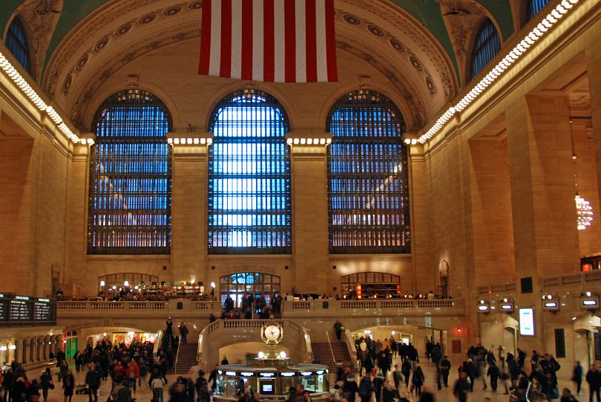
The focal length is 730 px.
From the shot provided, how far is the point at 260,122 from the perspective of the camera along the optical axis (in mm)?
43200

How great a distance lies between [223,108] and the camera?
43.1 metres

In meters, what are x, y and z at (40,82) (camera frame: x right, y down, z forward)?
(-11.99, -5.47, 32.86)

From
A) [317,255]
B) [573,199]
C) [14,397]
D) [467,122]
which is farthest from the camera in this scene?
[317,255]

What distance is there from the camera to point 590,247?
3747 cm

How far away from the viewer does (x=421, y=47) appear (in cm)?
3708

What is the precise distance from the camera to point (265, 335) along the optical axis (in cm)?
2044

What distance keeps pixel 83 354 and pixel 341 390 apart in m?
16.0

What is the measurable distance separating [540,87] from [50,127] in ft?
73.0

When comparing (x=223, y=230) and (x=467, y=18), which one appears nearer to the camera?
(x=467, y=18)

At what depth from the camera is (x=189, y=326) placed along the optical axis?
3243 centimetres

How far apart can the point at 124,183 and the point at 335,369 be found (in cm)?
2078

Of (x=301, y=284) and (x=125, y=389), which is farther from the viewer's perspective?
(x=301, y=284)

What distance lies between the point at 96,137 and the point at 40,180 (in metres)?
8.99

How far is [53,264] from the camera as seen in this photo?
36.7 metres

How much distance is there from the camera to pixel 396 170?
143 feet

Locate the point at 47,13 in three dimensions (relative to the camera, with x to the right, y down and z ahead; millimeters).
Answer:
(-10895, -8046, 30653)

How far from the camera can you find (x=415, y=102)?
1695 inches

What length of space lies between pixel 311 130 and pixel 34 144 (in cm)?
1616

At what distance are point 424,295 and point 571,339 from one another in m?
15.4

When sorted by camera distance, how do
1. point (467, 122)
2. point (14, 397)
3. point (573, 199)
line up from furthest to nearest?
point (467, 122), point (573, 199), point (14, 397)

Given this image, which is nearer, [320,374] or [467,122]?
[320,374]

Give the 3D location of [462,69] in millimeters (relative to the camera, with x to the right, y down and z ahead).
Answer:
(7557, -6147, 34588)
